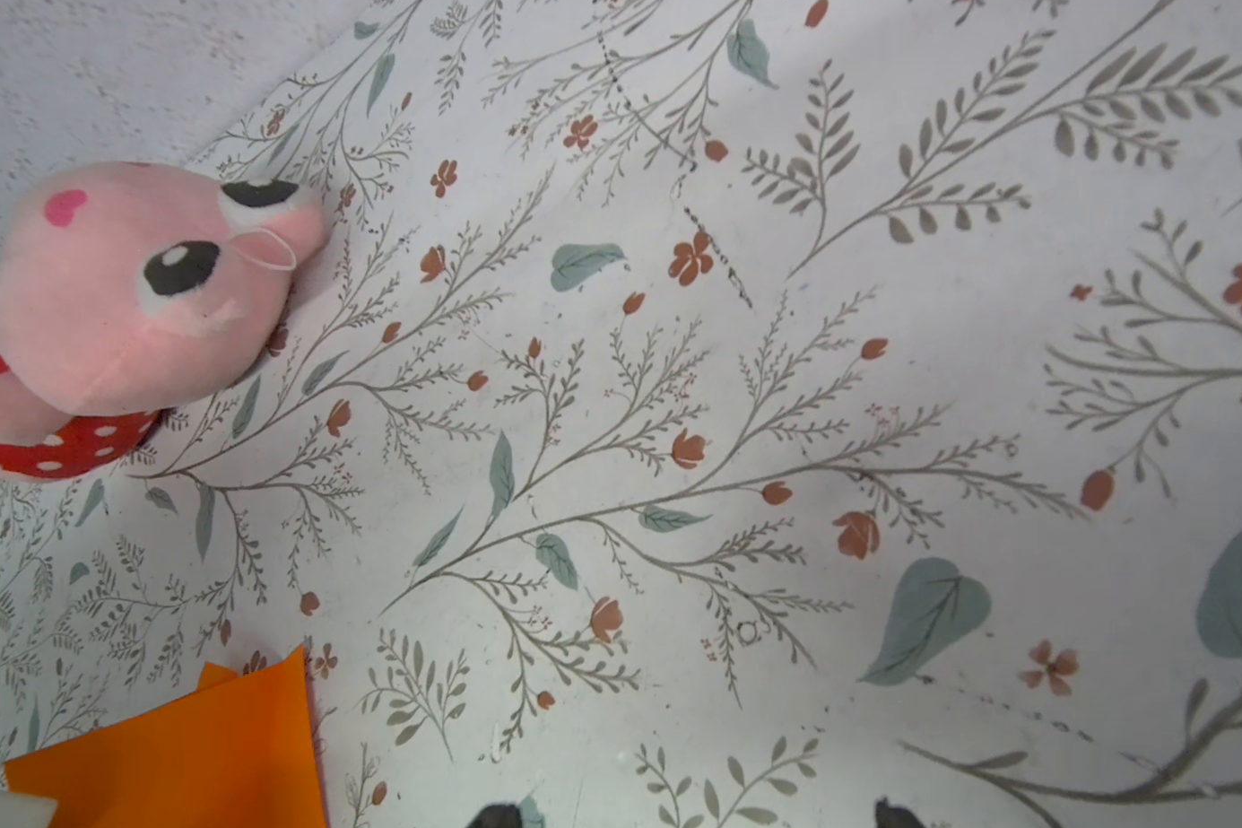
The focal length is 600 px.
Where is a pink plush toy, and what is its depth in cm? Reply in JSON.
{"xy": [137, 298], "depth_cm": 23.4}
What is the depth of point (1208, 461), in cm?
12.5
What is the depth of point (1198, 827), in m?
0.114
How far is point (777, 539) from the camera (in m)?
0.163
